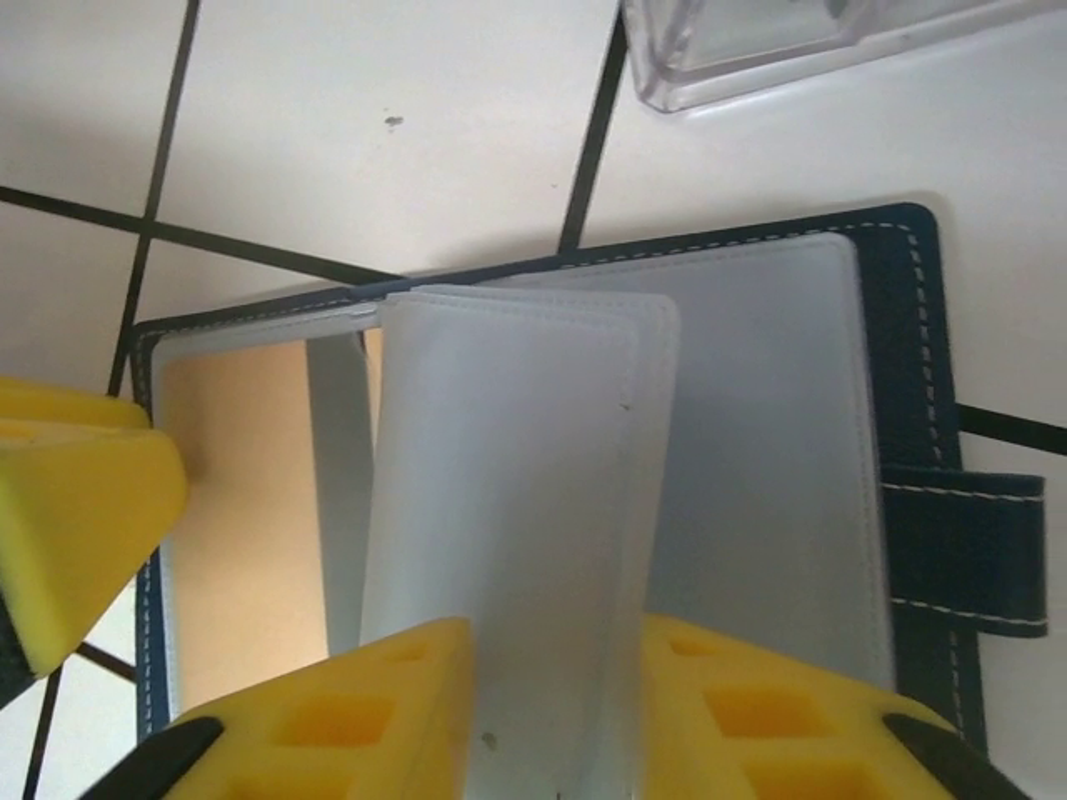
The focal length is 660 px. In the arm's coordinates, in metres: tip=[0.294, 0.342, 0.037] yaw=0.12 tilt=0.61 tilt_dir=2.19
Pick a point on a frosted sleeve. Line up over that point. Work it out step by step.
Frosted sleeve: at (517, 484)
Where the gripper would land: (555, 642)
Error right in the image ≈ -0.005 m
Error up in the image ≈ 0.024 m
Image right, in the arm's axes = (cos(yaw), sin(yaw)) = (cos(0.12), sin(0.12)) = (0.993, 0.120)
Image up, in the arm's axes = (-sin(yaw), cos(yaw)) = (-0.120, 0.993)
Move = error right · image right + error up · image up = -0.005 · (0.993, 0.120) + 0.024 · (-0.120, 0.993) = (-0.008, 0.023) m
Target = tip + move = (0.294, 0.342) + (-0.008, 0.023) = (0.286, 0.365) m
Length of the move = √((-0.008)² + 0.023²) = 0.024 m
Lined up to begin with (within 0.02 m)? 0.024 ≥ 0.02, so no
